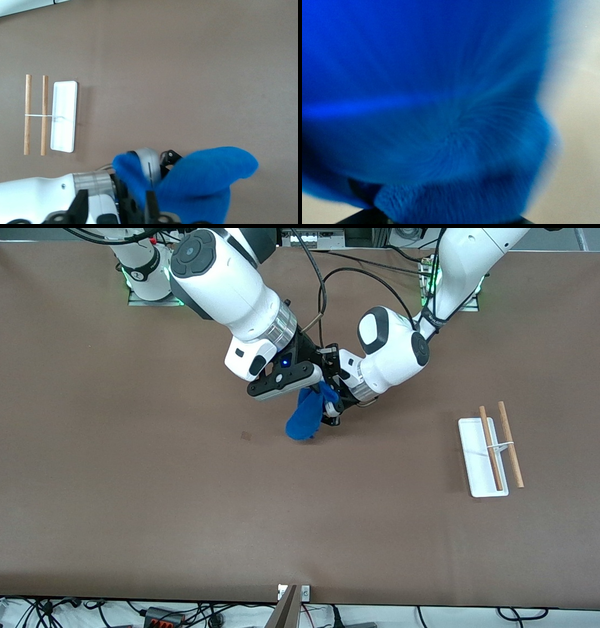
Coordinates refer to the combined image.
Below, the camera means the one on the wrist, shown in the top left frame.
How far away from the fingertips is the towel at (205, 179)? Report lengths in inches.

4.4 in.

